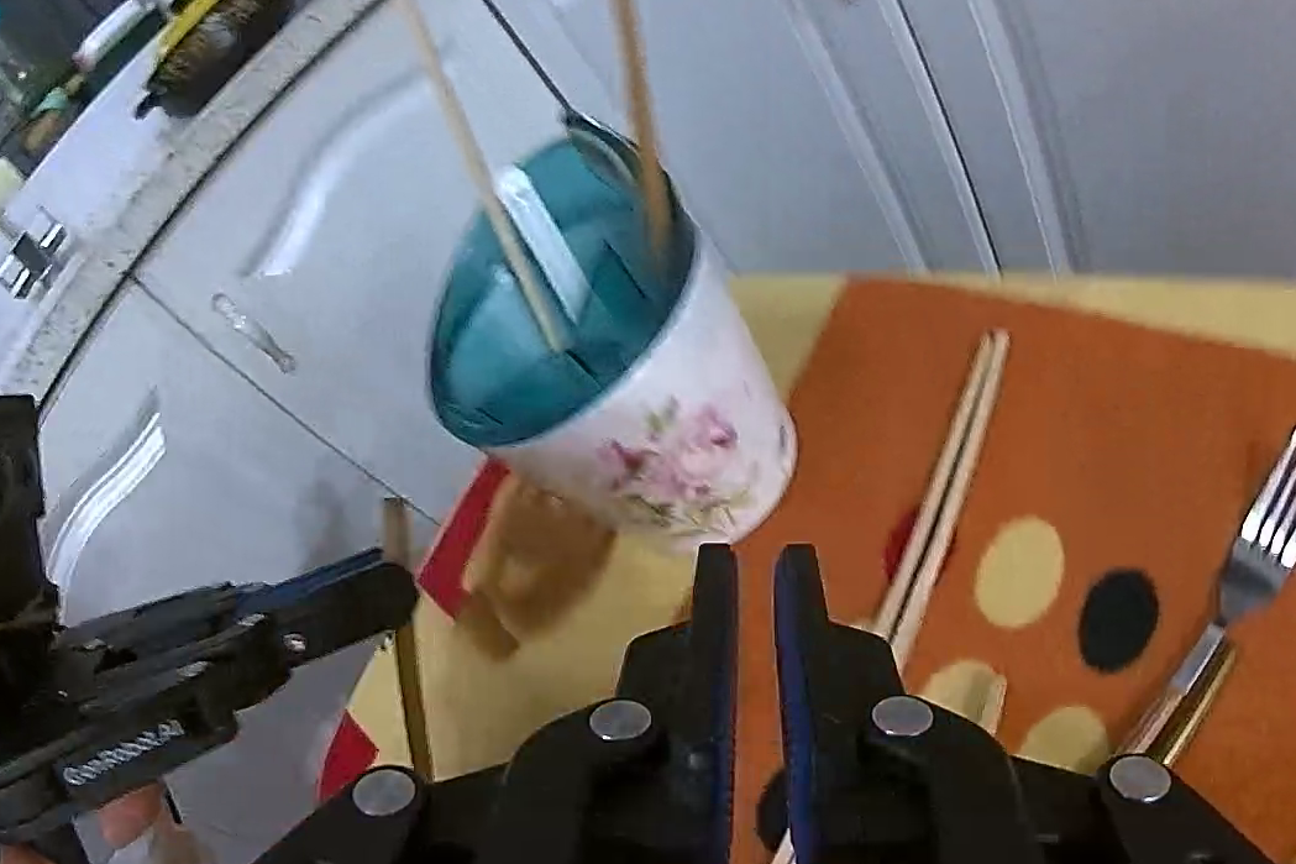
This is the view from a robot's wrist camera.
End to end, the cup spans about 17 cm.
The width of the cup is 10 cm.
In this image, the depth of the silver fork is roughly 21 cm.
